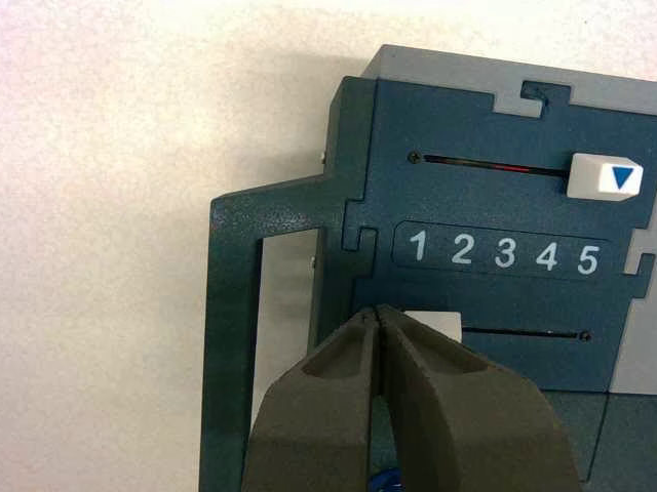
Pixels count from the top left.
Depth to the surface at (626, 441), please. 163 millimeters
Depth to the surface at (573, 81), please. 137 millimeters
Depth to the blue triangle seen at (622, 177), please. 128 millimeters
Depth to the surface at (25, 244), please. 223 millimeters
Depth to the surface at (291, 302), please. 238 millimeters
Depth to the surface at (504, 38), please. 217 millimeters
